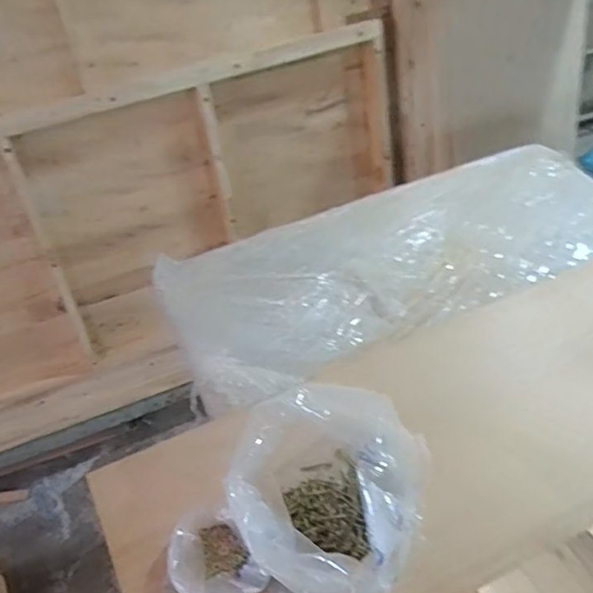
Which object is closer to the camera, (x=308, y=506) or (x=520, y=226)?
(x=308, y=506)

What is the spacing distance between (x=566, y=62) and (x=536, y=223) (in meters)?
0.740

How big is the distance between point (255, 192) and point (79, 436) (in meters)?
0.752

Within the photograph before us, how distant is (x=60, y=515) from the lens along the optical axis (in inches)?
52.77

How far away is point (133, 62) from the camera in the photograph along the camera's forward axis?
1228mm

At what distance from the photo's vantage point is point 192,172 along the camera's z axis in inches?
55.23

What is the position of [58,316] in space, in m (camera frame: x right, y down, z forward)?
(-0.569, 0.047, 1.339)

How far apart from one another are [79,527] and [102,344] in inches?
17.87

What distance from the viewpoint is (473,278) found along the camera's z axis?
93.1 cm

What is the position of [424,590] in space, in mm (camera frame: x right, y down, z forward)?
(123, 284, 540)

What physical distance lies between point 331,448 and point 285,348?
0.644ft

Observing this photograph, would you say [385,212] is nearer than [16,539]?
Yes

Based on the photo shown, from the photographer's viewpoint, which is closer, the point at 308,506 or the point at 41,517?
the point at 308,506

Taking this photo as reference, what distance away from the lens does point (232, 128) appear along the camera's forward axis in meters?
1.358

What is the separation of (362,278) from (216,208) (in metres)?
0.618

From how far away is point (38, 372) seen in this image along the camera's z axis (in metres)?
1.337

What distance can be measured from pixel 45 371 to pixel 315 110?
0.907m

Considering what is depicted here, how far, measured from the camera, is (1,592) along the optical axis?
1135mm

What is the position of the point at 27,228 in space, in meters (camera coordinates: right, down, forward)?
(-0.612, -0.153, 1.288)

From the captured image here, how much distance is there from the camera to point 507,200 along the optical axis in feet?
3.478

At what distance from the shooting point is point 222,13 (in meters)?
1.289

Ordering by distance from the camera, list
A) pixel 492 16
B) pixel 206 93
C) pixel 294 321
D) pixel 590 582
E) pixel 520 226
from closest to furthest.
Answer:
pixel 590 582, pixel 294 321, pixel 520 226, pixel 206 93, pixel 492 16

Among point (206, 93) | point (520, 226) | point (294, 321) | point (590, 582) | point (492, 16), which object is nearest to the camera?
point (590, 582)
